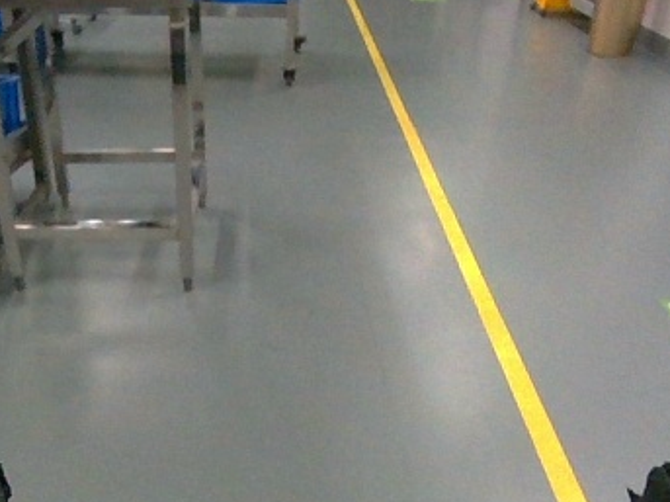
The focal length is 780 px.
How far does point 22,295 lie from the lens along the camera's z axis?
204.9 cm

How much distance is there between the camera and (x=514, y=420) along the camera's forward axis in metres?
1.70

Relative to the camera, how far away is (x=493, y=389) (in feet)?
5.91

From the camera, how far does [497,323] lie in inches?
81.45

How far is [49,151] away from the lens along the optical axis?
2.48 metres
